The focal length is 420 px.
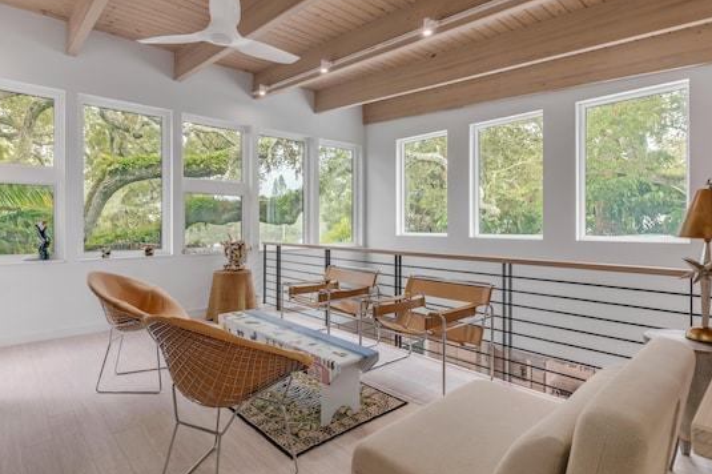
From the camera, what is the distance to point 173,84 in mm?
4565

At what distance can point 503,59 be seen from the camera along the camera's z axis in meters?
4.08

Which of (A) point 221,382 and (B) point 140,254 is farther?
(B) point 140,254

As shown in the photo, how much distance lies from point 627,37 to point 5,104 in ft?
17.7

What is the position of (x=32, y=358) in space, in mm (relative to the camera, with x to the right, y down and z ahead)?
(-2619, 984, 3304)

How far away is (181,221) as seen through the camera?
4.69 metres

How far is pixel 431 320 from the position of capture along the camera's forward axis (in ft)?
9.09

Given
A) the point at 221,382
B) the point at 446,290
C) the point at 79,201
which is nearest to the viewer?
the point at 221,382

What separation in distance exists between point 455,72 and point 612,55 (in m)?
1.49

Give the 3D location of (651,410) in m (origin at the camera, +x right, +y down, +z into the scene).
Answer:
(0.64, 0.38, 0.94)

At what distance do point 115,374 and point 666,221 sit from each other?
16.5 ft

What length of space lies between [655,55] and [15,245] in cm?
618

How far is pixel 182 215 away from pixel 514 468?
444 centimetres

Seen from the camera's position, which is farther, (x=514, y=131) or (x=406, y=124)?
(x=406, y=124)

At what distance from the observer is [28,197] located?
3.80 m

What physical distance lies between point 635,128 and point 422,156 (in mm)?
2562

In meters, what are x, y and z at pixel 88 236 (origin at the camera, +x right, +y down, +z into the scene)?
(-2.72, -0.01, 4.15)

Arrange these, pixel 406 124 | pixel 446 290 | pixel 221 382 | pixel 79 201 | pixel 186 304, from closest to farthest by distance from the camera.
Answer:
1. pixel 221 382
2. pixel 446 290
3. pixel 79 201
4. pixel 186 304
5. pixel 406 124

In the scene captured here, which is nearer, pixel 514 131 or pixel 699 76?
pixel 699 76

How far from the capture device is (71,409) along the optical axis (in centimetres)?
247

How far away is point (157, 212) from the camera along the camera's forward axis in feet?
15.3

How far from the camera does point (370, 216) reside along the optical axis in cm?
667

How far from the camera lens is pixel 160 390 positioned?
2756 millimetres
